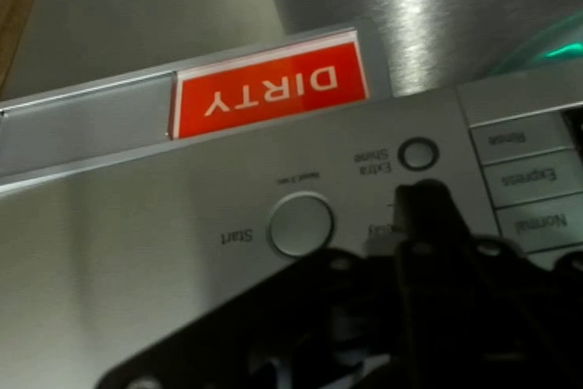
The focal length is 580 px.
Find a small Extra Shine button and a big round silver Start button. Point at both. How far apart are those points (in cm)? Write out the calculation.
Small Extra Shine button: at (417, 155), depth ≈ 19.0 cm
Big round silver Start button: at (301, 225), depth ≈ 18.6 cm
Offset in the image plane ≈ 4.4 cm
Depth offset = 19.0 - 18.6 = 0.4 cm
Distance = √(offset in the image plane² + depth offset²) = √(4.4² + 0.4²) = 4.4 cm
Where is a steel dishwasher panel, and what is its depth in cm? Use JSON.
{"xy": [120, 304], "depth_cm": 18.7}
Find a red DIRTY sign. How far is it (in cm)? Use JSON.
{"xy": [270, 89], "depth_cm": 23.6}
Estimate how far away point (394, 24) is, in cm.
25.3
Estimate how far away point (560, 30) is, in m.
0.231
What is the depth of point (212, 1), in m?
0.293
